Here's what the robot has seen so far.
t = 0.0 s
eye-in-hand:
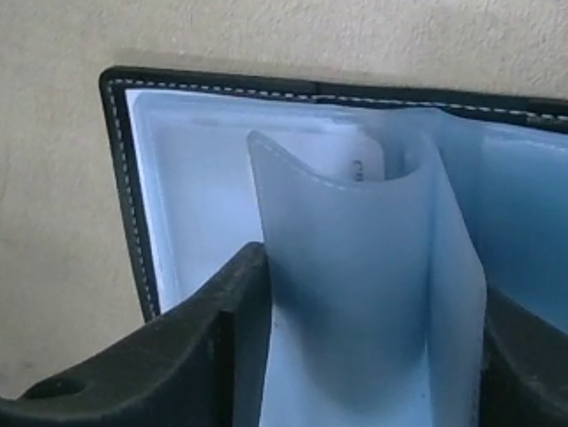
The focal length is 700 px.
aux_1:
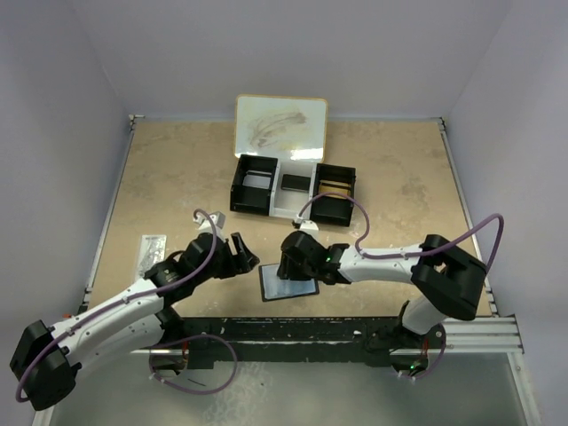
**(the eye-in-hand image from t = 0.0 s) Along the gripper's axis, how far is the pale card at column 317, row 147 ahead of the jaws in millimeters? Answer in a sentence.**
The axial distance from the jaws to the pale card at column 317, row 147 is 17 mm.

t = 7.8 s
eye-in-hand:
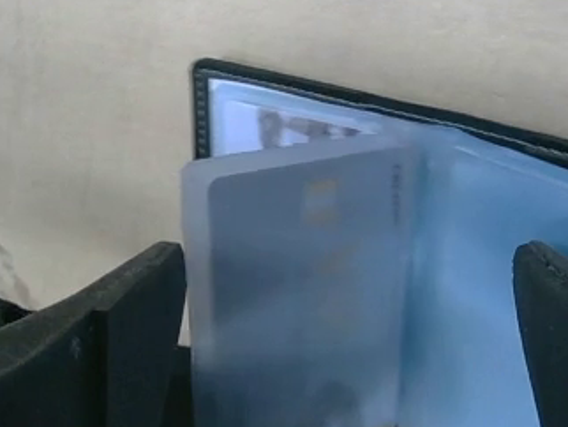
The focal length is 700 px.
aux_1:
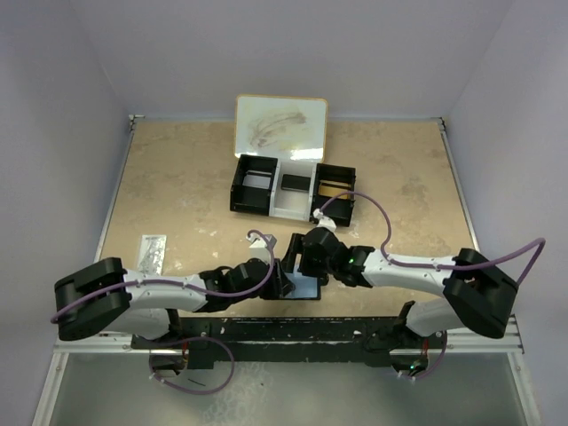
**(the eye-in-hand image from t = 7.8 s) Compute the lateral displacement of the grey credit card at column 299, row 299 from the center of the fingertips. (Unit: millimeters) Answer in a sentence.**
The lateral move that lines the hand up with the grey credit card at column 299, row 299 is 12 mm to the left.

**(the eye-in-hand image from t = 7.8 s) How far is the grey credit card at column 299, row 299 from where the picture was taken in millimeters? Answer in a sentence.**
The photo places the grey credit card at column 299, row 299 at a depth of 162 mm.

